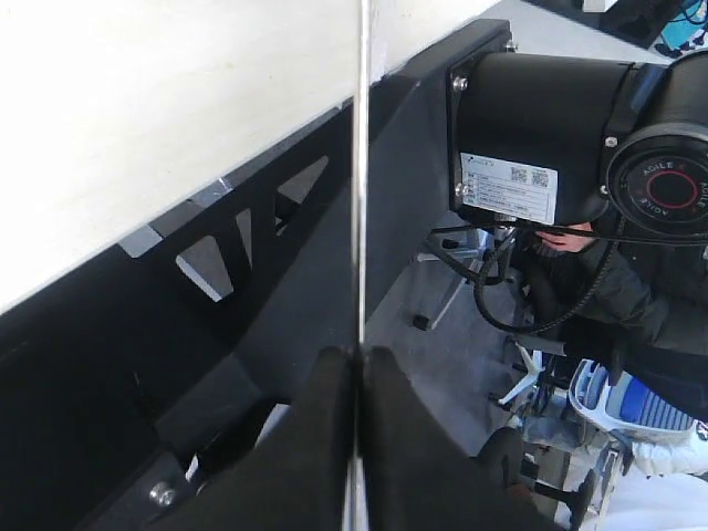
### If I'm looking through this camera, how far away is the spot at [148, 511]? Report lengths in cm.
About 19.5 centimetres

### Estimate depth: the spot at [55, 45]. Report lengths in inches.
About 6.2 inches

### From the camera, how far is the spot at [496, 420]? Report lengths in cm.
About 326.0 centimetres

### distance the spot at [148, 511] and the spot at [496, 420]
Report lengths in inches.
About 131.8 inches

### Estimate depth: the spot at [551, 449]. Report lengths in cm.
About 335.9 centimetres

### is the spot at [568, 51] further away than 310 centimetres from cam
No

